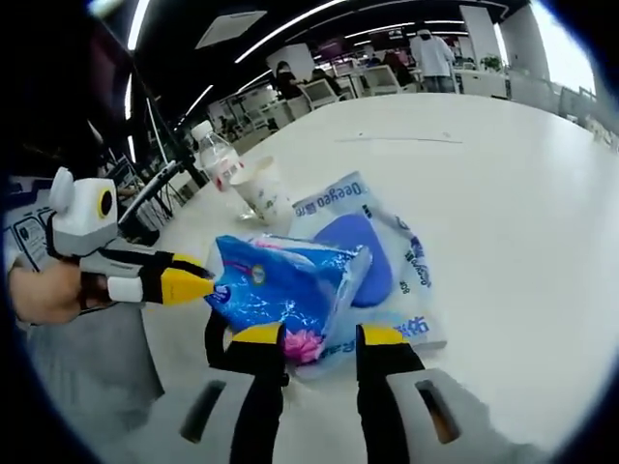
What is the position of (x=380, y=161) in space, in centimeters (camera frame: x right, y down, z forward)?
(10.3, -12.2, 31.2)

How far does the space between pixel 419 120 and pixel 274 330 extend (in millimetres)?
531

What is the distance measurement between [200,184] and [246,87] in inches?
217.89

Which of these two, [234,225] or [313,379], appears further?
[234,225]

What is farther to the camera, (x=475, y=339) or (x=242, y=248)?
(x=242, y=248)

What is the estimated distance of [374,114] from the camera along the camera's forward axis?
1.769ft

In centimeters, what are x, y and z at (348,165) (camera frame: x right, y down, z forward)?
(5.3, -12.2, 34.0)

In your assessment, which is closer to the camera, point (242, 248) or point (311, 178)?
point (242, 248)

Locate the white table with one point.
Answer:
(513, 213)

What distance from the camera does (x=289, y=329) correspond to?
0.435 ft

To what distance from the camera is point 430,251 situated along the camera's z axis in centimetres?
16.9

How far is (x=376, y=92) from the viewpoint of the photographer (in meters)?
2.12

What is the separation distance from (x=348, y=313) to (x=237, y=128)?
589.2cm

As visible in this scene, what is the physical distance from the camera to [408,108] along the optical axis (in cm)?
50.0

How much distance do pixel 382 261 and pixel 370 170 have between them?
0.604ft

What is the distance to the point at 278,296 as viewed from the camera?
154 millimetres

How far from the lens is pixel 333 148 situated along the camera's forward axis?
42.5 cm

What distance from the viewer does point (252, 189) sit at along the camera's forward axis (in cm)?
24.6
